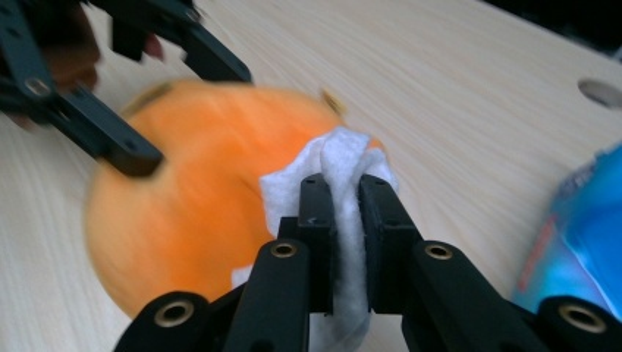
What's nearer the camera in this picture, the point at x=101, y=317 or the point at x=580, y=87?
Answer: the point at x=101, y=317
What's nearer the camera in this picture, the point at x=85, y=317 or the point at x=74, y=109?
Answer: the point at x=74, y=109
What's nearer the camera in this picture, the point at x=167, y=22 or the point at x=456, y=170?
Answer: the point at x=167, y=22
